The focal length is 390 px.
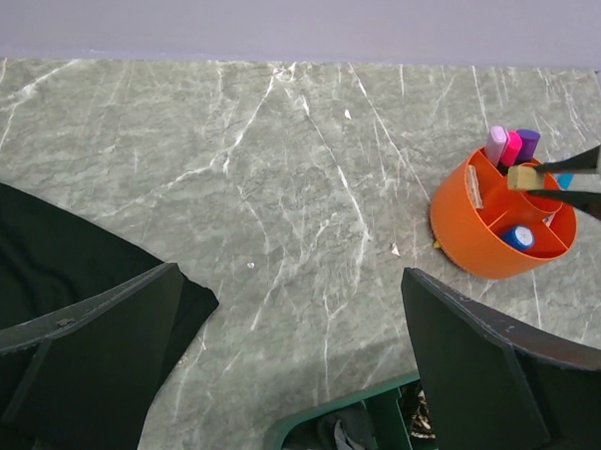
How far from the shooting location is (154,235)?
0.394 m

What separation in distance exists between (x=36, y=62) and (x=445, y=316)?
1.647ft

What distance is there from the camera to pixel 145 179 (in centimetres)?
41.2

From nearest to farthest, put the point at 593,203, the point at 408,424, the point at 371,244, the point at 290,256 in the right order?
the point at 593,203 < the point at 408,424 < the point at 290,256 < the point at 371,244

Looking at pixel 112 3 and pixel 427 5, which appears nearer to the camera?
pixel 112 3

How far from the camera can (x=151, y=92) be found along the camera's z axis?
0.454 m

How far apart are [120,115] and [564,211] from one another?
20.74 inches

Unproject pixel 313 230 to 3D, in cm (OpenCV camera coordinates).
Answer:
(1.5, 0.6, 44.9)

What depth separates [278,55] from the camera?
53.0cm

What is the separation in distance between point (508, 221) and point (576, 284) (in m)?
0.213

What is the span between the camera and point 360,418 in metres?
0.307

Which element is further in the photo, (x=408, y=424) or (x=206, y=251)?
(x=206, y=251)

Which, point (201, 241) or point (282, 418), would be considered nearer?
point (282, 418)

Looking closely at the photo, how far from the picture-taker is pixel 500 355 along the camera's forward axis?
0.241ft

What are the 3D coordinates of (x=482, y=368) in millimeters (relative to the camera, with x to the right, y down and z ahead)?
(39, 30, 81)

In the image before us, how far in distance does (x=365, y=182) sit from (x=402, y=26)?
236mm

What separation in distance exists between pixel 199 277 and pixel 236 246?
5.0 centimetres

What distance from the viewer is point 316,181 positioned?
0.475 metres

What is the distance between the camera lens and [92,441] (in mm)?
90

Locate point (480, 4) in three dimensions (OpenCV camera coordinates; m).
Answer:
(0.253, -0.310, 0.541)

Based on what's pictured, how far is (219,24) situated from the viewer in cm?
46.4

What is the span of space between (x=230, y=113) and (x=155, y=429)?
0.345m

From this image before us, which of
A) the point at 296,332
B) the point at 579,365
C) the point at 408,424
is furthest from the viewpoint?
the point at 296,332
